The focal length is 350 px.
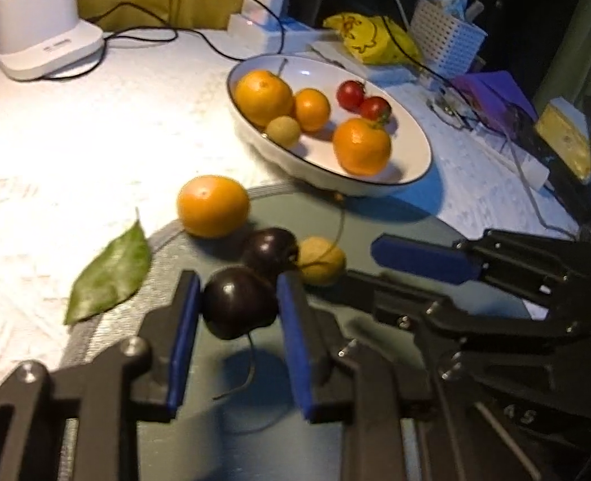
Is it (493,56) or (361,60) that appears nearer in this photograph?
(361,60)

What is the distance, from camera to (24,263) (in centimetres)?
12.9

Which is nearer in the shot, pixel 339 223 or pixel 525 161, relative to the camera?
pixel 339 223

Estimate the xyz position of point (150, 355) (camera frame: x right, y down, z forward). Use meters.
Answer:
(-0.034, 0.029, 0.076)

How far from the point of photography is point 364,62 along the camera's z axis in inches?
14.64

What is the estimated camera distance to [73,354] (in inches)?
4.61

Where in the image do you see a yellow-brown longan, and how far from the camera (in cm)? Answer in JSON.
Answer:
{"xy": [321, 259], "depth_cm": 16.9}

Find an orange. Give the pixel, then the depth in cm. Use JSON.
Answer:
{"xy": [212, 206], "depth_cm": 15.8}

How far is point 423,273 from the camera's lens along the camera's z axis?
17.3cm

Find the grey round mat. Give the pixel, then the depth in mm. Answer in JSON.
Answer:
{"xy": [244, 472], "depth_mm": 118}

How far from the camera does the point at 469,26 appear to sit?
409 mm

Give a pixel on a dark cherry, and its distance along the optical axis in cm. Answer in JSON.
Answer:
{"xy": [239, 304], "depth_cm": 11.4}

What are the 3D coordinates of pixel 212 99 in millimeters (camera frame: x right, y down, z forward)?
(-67, -117, 266)

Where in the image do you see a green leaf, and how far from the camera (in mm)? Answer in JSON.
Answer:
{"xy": [111, 276], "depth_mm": 144}

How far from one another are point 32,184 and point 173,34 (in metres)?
0.270

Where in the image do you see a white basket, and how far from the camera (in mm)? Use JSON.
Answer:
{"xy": [445, 33], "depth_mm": 419}

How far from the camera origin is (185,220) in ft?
0.522

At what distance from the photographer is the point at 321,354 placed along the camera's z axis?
83mm

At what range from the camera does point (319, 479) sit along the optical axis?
0.410 ft

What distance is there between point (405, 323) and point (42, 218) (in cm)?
18.3

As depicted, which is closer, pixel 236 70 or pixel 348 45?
pixel 236 70

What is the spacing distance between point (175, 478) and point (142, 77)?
0.292 metres

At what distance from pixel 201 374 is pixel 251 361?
23 millimetres
